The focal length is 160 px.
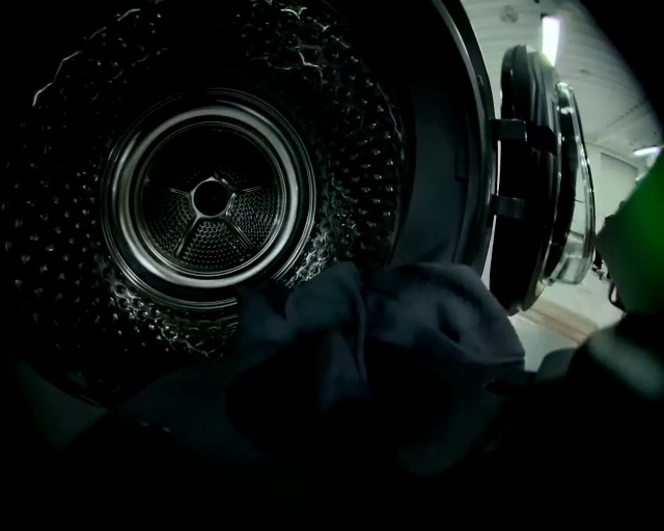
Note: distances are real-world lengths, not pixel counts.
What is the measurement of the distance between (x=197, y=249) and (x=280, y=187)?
0.293m

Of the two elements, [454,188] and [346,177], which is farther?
[346,177]

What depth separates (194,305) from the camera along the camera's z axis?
0.331 meters

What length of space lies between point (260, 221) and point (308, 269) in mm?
200

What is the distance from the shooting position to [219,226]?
363 millimetres

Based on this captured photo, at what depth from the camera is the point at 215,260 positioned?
0.379m

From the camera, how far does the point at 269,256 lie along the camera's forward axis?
1.490 ft

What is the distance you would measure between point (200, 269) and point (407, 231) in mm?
493

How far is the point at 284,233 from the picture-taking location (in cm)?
46.5

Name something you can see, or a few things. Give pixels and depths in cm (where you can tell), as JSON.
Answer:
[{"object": "cloth", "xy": [393, 332]}, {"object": "steel drum", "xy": [213, 197], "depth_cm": 32.8}]

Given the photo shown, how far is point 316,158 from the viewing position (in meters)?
0.398

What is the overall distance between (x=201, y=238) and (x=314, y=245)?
0.319 metres

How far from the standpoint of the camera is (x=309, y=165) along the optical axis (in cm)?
42.3

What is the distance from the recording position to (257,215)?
41.8cm

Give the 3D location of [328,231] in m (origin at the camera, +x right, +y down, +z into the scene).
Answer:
(-0.015, -0.092, 0.432)

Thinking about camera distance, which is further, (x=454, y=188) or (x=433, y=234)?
(x=433, y=234)

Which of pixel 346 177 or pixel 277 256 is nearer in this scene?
pixel 346 177

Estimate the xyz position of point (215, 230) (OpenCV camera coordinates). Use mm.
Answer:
(-320, -91, 360)
